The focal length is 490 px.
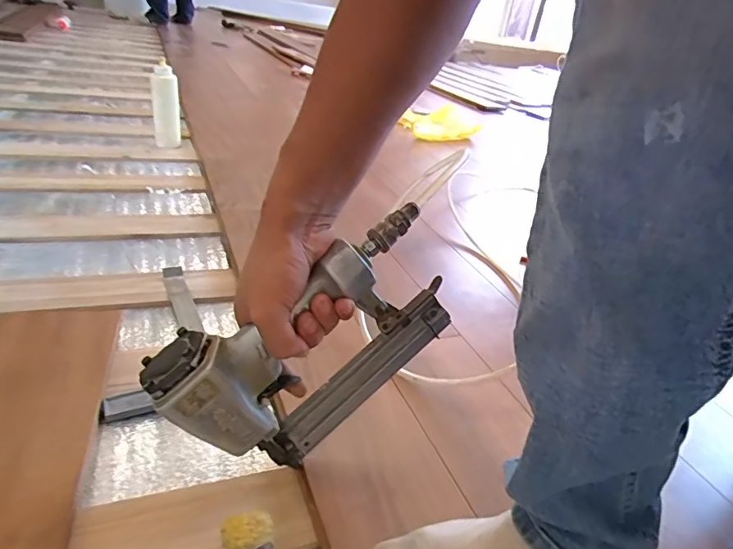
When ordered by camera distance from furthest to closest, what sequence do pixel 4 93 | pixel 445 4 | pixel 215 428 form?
pixel 4 93 → pixel 215 428 → pixel 445 4

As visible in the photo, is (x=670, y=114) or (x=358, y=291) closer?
(x=670, y=114)

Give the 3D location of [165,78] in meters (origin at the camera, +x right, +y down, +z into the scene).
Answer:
(-0.455, -0.444, 1.119)

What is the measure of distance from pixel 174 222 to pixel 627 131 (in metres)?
0.796

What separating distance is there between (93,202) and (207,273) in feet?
1.010

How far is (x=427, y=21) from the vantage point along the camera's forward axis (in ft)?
1.139

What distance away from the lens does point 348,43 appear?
1.146ft

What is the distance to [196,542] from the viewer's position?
15.77 inches

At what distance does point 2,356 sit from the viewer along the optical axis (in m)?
0.515

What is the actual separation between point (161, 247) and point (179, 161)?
0.401 meters

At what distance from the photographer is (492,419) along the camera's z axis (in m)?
0.557

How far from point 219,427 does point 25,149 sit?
3.128ft

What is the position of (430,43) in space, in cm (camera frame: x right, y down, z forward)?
(4.7, -16.8, 36.1)

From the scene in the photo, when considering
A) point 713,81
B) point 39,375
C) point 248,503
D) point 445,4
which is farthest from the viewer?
point 39,375

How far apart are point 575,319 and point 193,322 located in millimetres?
513

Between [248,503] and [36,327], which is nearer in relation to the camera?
[248,503]

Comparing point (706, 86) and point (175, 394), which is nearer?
point (706, 86)

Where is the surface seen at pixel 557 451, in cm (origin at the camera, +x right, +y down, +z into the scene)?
(11.1, 10.4, 28.9)

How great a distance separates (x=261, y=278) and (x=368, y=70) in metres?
0.171

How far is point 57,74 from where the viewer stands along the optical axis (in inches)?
61.48

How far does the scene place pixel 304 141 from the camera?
36.5 centimetres

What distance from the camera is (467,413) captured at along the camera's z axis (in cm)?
55.9

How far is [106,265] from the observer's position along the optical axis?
73.4 centimetres
